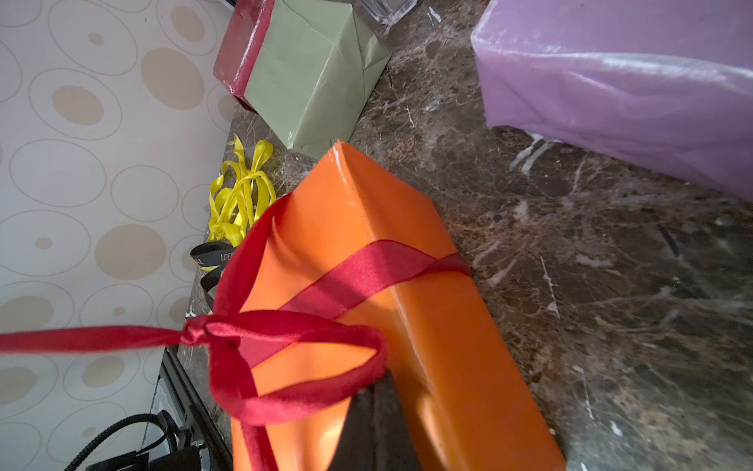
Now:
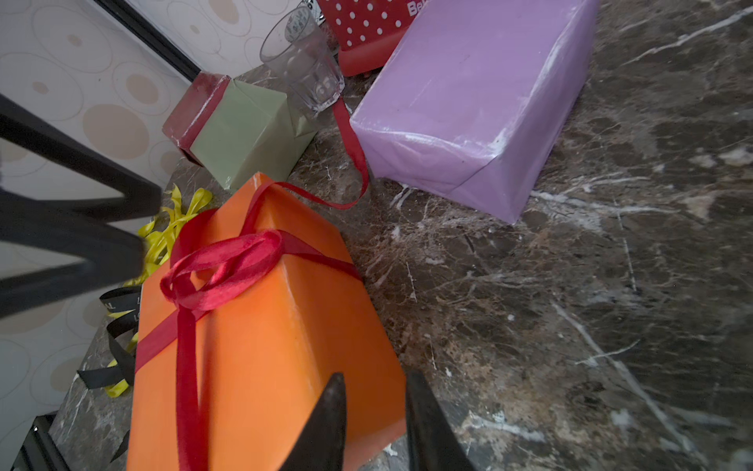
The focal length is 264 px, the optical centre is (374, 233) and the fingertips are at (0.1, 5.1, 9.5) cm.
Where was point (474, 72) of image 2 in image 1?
out of view
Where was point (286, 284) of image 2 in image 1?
[408, 335]
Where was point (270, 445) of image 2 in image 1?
out of view
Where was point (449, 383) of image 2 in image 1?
[618, 444]
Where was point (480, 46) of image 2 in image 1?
out of view
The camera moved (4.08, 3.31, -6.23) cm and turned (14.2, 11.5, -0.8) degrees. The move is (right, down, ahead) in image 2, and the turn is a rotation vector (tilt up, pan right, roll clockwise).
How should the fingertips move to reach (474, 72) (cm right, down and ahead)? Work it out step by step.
Same point in image 1: out of view, so can't triangulate
Estimated depth ≈ 17.6 cm
Right of the camera ≈ 6.7 cm
Down from the camera ≈ -10.0 cm
Offset = (right, down, depth) - fingertips = (6.7, -10.0, 17.6) - (0.1, 5.1, 9.5) = (6.6, -15.1, 8.1) cm
Is that point where the fingertips would close? no
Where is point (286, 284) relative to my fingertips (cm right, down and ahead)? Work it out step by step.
Same point in image 1: (408, 335)
Lens distortion: small
Corrected for the turn = (408, 335) rotated by (-14.2, -11.5, 0.8) degrees = (353, 420)
Disparity in y = 420 - 284 = 136 px
Pixels from centre = 420 - 233 = 187 px
Depth = (focal length × move down - pixels from centre × move ahead) / disparity = (264 × 3.31 - 187 × (-6.23)) / 136 = (873.84 - (-1165.01)) / 136 = 2038.85 / 136 = 15.0 cm
Right of the camera ≈ -5.0 cm
Down from the camera ≈ 2.7 cm
Offset = (right, down, depth) - fingertips = (-5.0, 2.7, 15.0) - (0.1, 5.1, 9.5) = (-5.1, -2.4, 5.5) cm
Is that point where the fingertips would close? no
